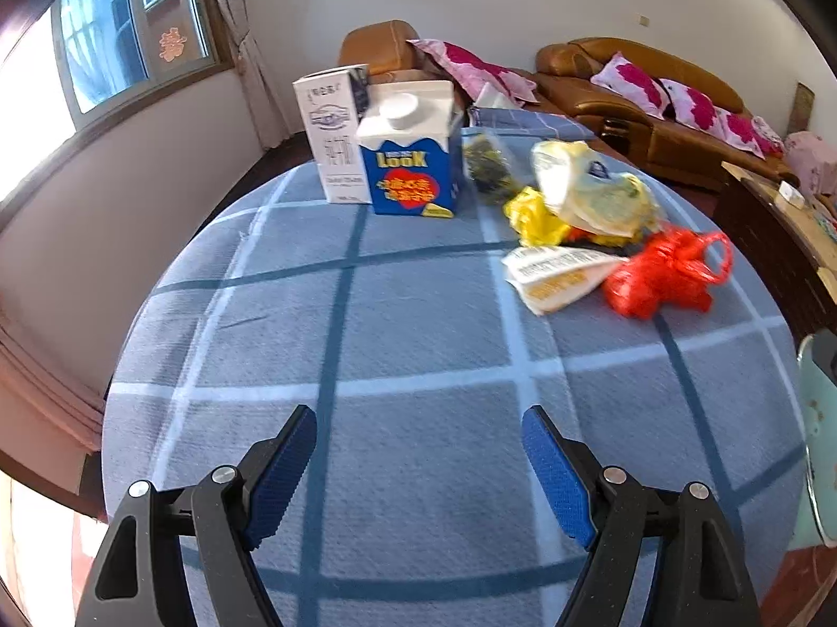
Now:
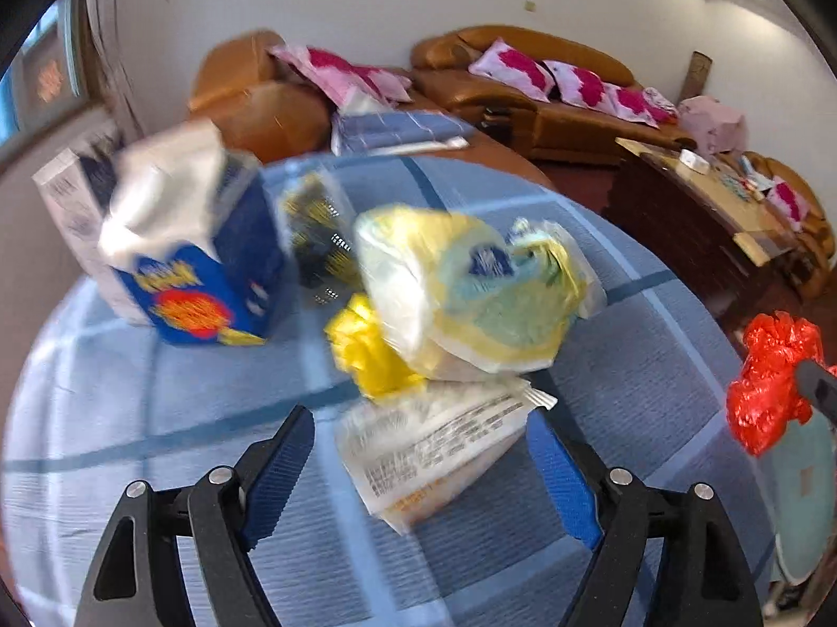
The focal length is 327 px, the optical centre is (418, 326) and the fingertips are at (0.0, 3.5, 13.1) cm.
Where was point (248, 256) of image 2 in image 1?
[456, 161]
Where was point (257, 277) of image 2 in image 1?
[456, 177]
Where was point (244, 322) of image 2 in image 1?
[445, 201]
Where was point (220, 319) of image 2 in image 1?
[429, 195]
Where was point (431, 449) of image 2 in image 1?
[559, 262]
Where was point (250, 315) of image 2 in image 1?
[450, 197]
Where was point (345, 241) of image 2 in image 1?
[509, 171]
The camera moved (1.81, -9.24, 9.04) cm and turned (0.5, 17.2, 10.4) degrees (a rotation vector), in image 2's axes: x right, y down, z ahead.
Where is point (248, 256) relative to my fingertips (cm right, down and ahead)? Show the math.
Same point in image 1: (456, 161)
Lens distortion: too large to triangulate
Estimated depth ≈ 14.3 cm
Right of the camera ≈ -8.4 cm
Down from the camera ≈ -3.5 cm
From the fingertips = (right, down, depth) − fingertips = (-8.4, -3.5, 14.3) − (0.0, 3.5, 13.1) = (-8.4, -7.0, 1.2) cm
Between the fingers? no
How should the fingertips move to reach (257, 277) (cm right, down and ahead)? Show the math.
Same point in image 1: (456, 177)
Lens distortion: too large to triangulate
Estimated depth ≈ 15.5 cm
Right of the camera ≈ -8.4 cm
Down from the camera ≈ -2.6 cm
From the fingertips = (right, down, depth) − fingertips = (-8.4, -2.6, 15.5) − (0.0, 3.5, 13.1) = (-8.4, -6.1, 2.4) cm
Between the fingers? no
